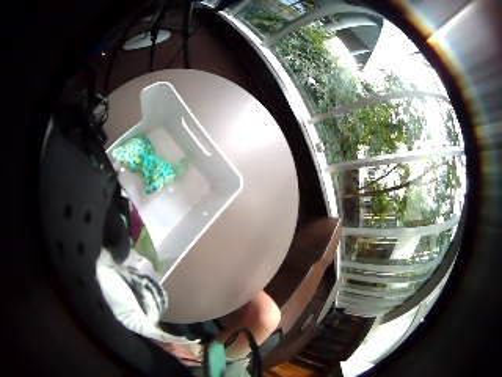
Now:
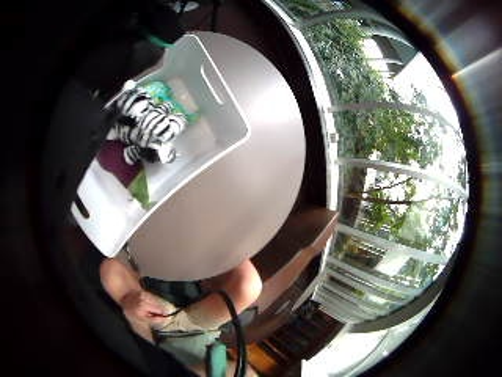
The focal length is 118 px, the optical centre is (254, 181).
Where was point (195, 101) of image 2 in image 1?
[180, 148]
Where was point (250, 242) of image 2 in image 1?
[260, 274]
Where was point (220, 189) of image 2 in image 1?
[222, 231]
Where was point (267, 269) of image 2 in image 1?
[282, 293]
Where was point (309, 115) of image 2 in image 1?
[292, 132]
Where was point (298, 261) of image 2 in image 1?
[313, 276]
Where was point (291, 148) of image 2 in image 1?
[282, 173]
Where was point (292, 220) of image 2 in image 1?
[297, 237]
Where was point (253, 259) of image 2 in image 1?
[266, 288]
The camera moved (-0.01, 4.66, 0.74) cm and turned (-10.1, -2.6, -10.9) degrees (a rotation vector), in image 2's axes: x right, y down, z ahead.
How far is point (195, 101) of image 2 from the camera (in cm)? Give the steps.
In image 1: (180, 148)
Lens distortion: too large to triangulate
Depth ≈ 24.8 cm
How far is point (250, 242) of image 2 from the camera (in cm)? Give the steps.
In image 1: (260, 274)
Lens distortion: too large to triangulate
Depth ≈ 44.3 cm
